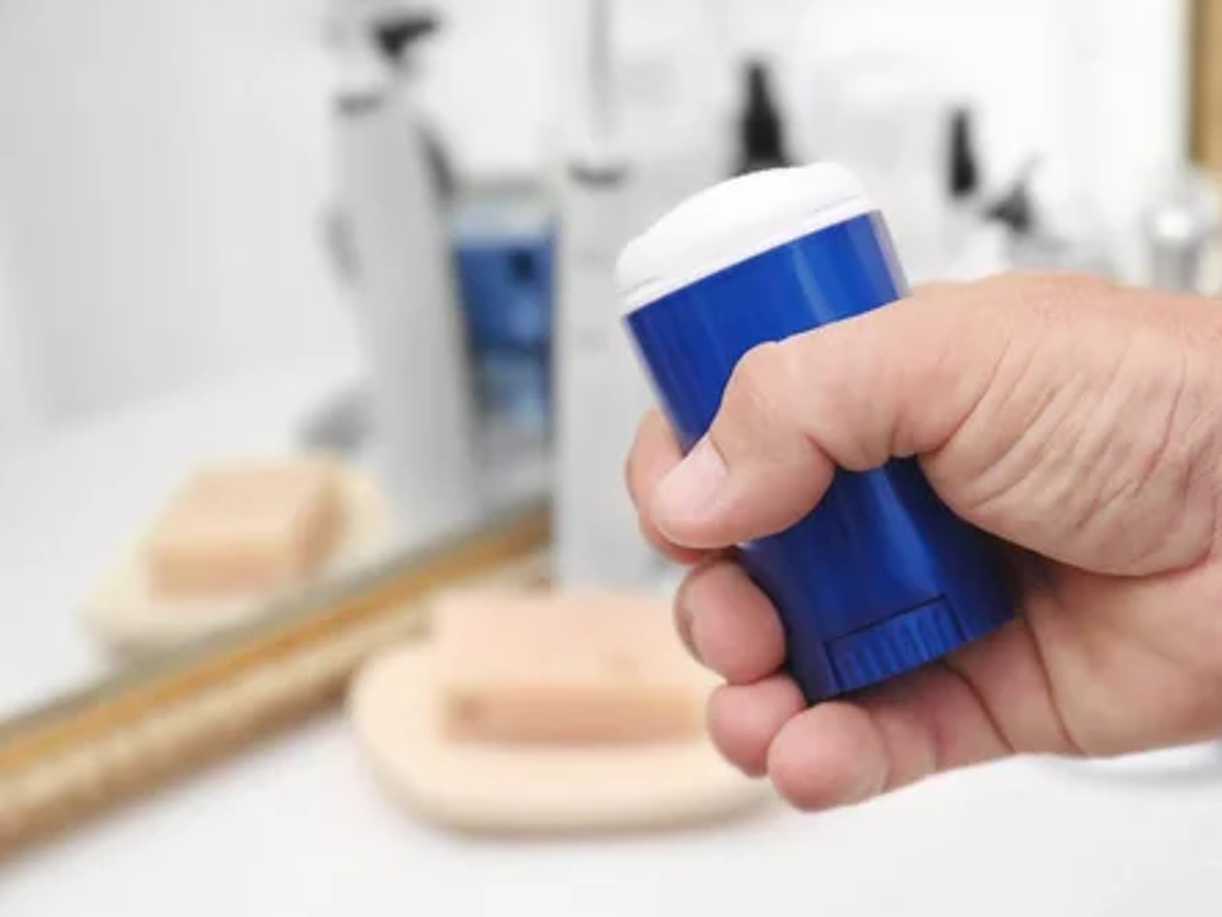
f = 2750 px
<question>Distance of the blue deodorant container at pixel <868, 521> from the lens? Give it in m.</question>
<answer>0.631</answer>
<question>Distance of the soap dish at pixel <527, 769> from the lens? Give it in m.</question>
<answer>0.771</answer>
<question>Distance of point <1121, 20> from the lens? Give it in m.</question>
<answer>1.024</answer>
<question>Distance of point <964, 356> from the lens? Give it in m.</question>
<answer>0.630</answer>
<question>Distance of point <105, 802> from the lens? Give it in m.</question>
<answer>0.776</answer>
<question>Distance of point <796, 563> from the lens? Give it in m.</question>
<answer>0.639</answer>
